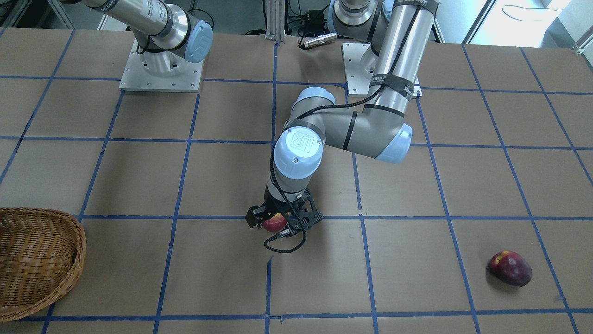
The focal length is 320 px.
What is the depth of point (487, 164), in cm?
96.8
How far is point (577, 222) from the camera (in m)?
0.882
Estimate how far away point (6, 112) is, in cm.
98.4
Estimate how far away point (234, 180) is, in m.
0.905
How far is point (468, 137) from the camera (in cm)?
101.4
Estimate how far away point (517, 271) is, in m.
0.744
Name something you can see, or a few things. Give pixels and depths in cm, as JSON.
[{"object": "aluminium frame post", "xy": [275, 10], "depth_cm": 109.2}]
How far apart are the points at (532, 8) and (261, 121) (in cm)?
291.3
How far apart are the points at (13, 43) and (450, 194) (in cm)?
151.8
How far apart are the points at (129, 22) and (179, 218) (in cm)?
47.5
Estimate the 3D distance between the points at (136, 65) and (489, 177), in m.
1.177
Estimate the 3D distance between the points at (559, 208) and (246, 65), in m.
1.051
